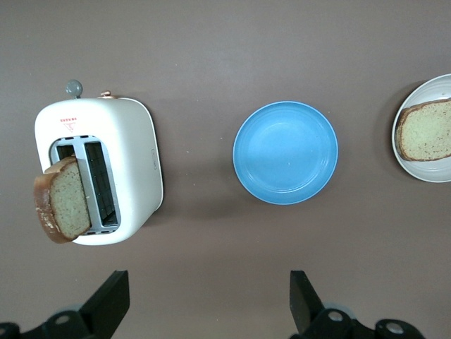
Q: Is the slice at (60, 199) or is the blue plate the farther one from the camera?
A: It's the blue plate.
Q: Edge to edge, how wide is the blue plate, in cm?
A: Around 19.7 centimeters across.
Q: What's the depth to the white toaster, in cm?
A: Looks like 38.3 centimeters.
